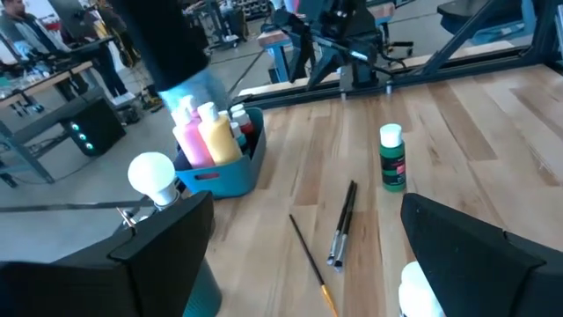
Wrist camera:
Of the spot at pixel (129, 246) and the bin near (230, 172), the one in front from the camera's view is the spot at pixel (129, 246).
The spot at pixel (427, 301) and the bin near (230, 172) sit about 13 inches from each other.
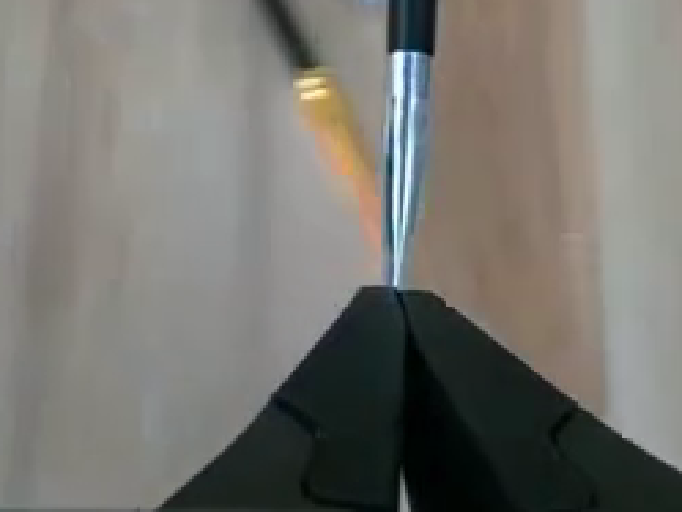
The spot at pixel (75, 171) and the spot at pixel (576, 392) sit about 4 inches from each other.
